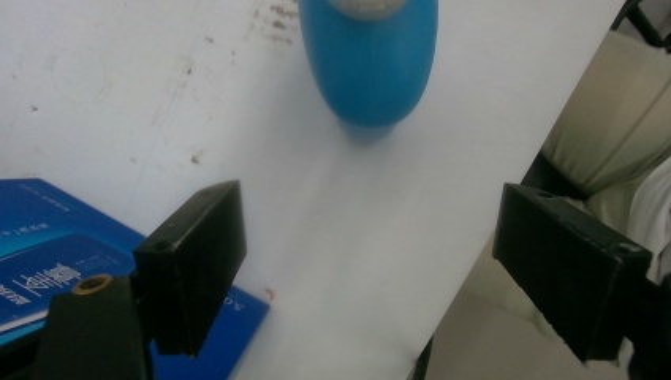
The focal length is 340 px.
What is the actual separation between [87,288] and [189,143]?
0.836 feet

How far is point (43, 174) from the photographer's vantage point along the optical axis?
0.31 m

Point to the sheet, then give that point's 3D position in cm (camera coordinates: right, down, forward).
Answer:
(396,238), at (5.2, 4.1, 29.6)

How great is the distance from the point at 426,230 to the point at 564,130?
0.27m

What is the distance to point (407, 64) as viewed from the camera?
0.12 m

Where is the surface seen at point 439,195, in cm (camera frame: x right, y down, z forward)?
(8.7, 0.4, 29.0)

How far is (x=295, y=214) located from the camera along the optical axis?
299 millimetres

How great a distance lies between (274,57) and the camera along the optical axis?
287 millimetres

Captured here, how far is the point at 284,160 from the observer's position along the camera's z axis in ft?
0.97

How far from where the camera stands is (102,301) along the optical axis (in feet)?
0.20

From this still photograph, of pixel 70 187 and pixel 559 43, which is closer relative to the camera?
pixel 559 43

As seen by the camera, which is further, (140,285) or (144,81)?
(144,81)

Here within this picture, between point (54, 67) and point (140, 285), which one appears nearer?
point (140, 285)

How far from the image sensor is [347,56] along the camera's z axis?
0.12 m

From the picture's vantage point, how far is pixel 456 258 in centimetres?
29.5

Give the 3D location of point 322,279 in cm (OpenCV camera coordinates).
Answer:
(-1.2, 7.9, 30.4)

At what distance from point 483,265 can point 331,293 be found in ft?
0.69

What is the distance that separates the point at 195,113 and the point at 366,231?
18.0 cm
